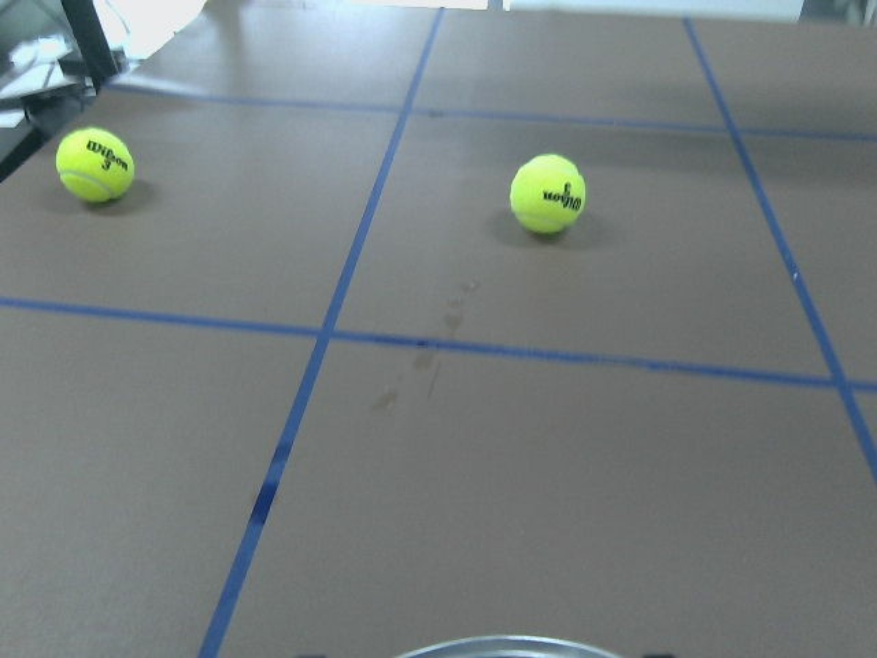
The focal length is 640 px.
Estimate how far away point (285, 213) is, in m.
0.641
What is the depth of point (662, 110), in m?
0.812
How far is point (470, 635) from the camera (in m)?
0.345
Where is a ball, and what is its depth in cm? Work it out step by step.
Pixel: (92, 161)
Edges: (69, 190), (119, 139)
Span in pixels = √((119 - 69)² + (190 - 139)²) = 71 px
Physical span ≈ 7.0 cm
Depth = focal length · physical span / span in pixels = 640 · 7.0 / 71 = 63.1 cm
